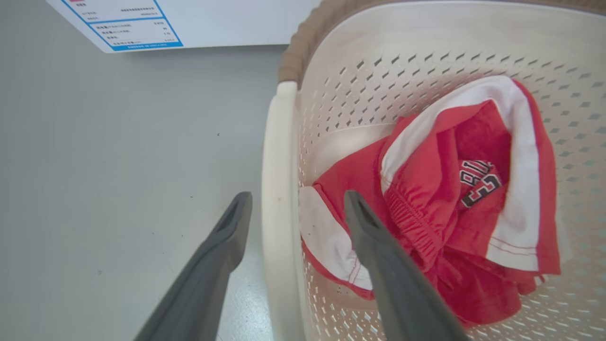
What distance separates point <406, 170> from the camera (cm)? I'd estimate 17.0 cm.
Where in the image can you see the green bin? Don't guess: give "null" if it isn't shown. null
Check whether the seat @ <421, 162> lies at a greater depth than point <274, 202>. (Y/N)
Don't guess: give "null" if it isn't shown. null
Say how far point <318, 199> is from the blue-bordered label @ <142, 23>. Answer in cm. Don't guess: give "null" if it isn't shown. Somewhere around 21.7 cm.
